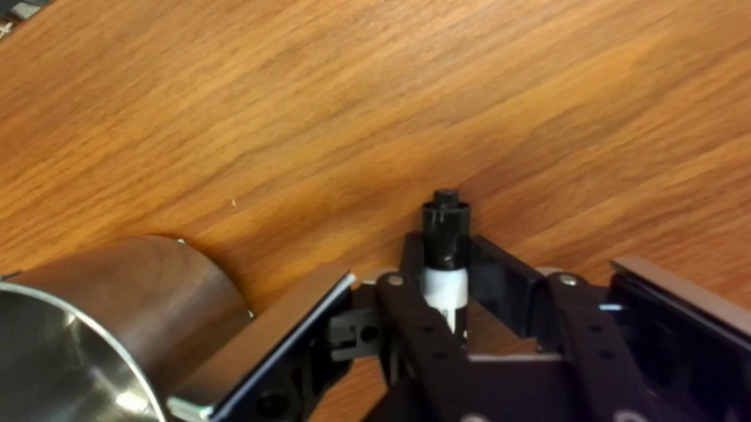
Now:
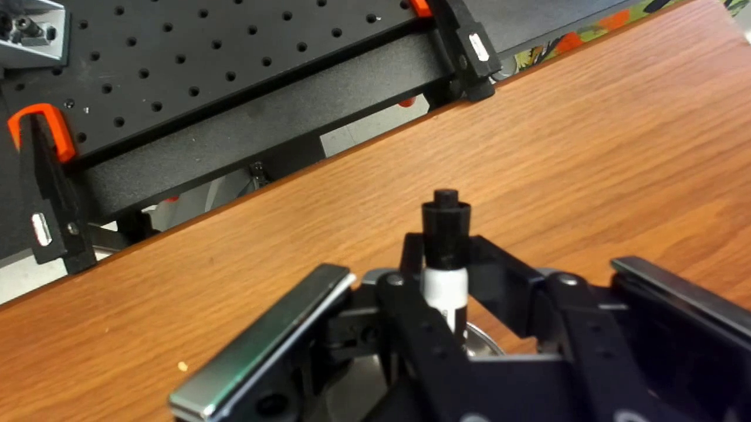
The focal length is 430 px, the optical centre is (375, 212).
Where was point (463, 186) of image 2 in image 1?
[212, 44]
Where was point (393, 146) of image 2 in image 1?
out of view
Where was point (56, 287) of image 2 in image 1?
out of view
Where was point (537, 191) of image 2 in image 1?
[327, 44]
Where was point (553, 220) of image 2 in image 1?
[352, 91]
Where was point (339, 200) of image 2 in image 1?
[42, 80]
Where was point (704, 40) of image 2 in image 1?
out of view
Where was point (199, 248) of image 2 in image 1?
out of view
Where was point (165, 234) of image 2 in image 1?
out of view
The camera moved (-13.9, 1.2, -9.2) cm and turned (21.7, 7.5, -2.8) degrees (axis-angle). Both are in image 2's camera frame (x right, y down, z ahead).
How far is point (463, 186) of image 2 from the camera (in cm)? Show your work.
In image 1: (212, 44)
Lens distortion: small
Corrected for the turn = (212, 44) rotated by (-21.7, -7.5, 2.8) degrees = (163, 202)
Shift in x = 163 - 463 = -300 px
Pixels from centre = 163 - 375 = -212 px
Depth = (focal length * move right - pixels from centre * move ahead) / shift = (430 * (-13.9) - (-212) * (-9.2)) / (-300) = (-5977 - 1950.4) / (-300) = -7927.4 / (-300) = 26.4 cm
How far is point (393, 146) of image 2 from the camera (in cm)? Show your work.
In image 1: out of view, so can't triangulate
Estimated depth ~ 26.8 cm
